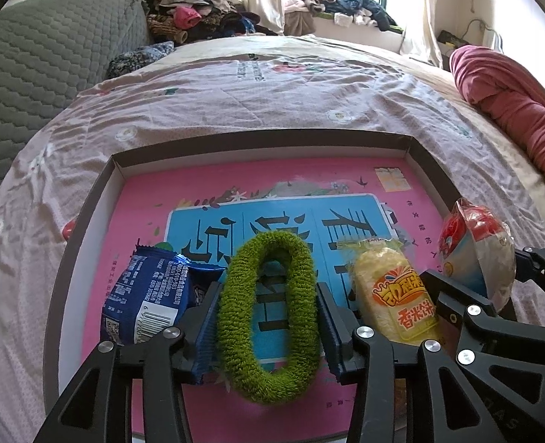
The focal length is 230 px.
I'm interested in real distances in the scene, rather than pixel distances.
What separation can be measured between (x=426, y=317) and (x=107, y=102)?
56.8 cm

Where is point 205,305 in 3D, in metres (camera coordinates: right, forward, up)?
(-0.029, 0.091, -0.036)

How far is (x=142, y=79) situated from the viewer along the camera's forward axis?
0.422 meters

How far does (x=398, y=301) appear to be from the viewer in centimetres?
10.0

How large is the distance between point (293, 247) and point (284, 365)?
0.200 feet

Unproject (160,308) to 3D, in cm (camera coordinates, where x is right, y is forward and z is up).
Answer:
(-5.3, 9.4, -4.0)

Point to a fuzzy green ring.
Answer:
(236, 326)

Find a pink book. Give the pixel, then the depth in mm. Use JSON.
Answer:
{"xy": [199, 180], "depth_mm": 190}

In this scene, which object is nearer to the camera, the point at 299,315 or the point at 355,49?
the point at 299,315

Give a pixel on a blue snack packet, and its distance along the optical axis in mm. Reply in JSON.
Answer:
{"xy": [143, 293], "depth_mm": 99}

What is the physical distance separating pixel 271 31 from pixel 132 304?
2.048 m

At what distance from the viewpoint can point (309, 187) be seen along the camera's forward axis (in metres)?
0.185

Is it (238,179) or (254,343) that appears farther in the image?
(238,179)

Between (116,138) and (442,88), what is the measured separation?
0.887 metres

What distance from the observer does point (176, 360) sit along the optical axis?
0.063 metres

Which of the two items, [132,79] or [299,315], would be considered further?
[132,79]

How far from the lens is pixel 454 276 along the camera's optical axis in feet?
0.326

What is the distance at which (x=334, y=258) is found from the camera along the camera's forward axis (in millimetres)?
146

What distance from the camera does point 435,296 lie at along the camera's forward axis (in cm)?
10.1

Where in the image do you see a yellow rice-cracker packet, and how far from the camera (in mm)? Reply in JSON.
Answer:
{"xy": [391, 290], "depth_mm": 105}

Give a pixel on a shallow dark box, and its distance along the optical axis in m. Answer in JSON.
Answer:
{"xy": [259, 139], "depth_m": 0.193}

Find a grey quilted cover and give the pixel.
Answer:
(41, 64)

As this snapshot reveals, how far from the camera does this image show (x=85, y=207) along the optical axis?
0.139 m
